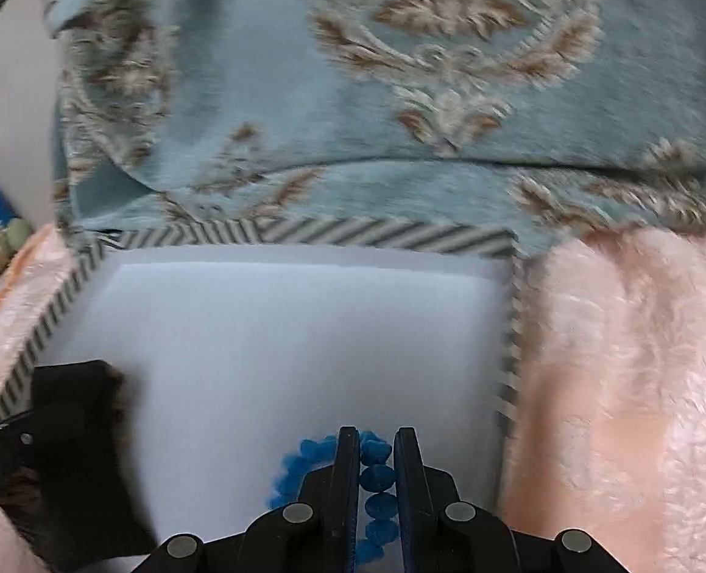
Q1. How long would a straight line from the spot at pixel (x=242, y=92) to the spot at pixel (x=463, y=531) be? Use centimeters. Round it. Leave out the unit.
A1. 32

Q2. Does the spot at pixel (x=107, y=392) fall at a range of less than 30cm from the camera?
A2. Yes

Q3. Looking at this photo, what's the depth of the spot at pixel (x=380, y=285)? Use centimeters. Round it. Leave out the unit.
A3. 21

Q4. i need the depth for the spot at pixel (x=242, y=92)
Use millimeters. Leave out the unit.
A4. 276

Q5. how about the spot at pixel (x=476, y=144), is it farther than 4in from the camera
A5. Yes

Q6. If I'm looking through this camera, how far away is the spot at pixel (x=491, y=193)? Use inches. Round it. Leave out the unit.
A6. 9

